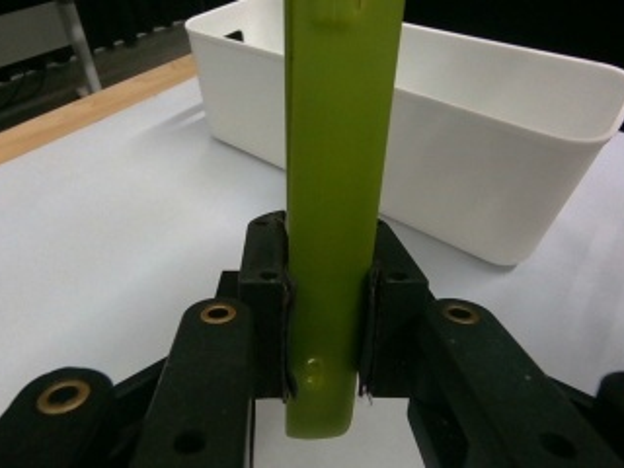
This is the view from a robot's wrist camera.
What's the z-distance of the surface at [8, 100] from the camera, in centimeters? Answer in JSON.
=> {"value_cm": 169.9}
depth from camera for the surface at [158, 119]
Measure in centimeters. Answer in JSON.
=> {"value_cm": 38.8}
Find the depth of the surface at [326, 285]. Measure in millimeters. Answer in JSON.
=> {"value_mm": 83}
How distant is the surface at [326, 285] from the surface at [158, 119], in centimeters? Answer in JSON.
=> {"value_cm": 35.9}
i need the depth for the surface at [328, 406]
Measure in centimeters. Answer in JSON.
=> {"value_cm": 9.4}
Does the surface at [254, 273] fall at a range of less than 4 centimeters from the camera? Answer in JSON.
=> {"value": false}
